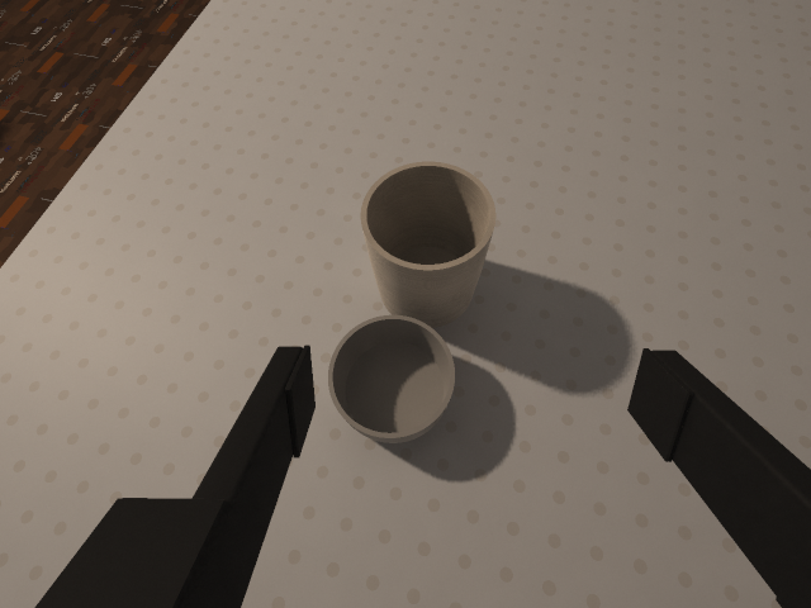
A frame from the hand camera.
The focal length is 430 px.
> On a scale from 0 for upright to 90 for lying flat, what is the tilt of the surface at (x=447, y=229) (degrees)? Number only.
3
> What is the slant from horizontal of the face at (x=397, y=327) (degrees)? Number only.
88
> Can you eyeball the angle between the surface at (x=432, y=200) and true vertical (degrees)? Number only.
2
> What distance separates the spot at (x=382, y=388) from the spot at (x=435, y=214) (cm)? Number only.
12
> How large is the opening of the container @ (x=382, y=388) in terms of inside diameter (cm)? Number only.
7
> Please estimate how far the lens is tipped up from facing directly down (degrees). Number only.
26
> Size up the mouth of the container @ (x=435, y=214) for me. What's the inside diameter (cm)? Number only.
7
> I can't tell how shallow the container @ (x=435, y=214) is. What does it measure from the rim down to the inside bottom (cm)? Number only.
8
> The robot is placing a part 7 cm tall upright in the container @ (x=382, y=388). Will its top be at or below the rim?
no
